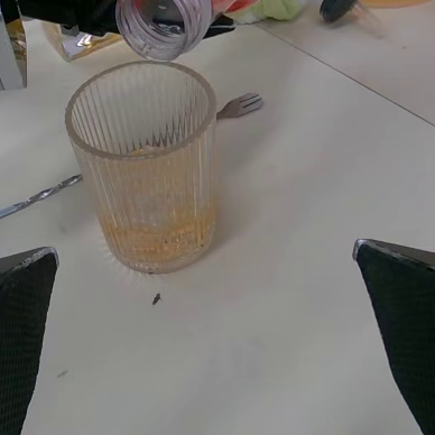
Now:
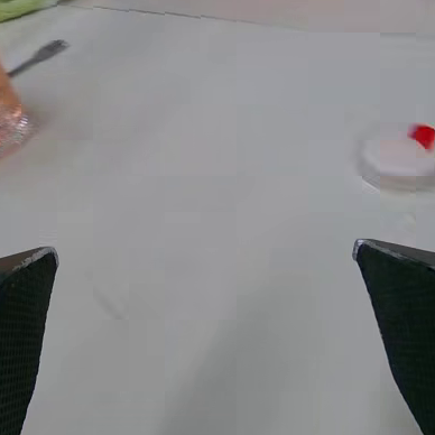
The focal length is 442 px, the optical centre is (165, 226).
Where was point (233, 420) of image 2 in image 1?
out of view
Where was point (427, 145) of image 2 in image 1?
out of view
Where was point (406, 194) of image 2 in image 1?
out of view
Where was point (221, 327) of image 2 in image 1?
out of view
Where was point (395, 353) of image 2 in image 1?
on the gripper
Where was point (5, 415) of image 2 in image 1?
on the gripper
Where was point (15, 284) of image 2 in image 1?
on the gripper
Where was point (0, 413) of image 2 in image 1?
on the gripper
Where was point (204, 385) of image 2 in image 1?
out of view
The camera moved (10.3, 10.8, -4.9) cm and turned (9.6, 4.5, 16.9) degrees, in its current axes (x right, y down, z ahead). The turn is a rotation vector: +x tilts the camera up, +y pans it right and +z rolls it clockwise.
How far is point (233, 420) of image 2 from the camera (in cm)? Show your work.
Match in image 1: out of view, so can't triangulate
Depth by eye: about 14.5 cm
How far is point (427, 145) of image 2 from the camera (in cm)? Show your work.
Match in image 1: out of view, so can't triangulate
Depth by eye: about 19.9 cm
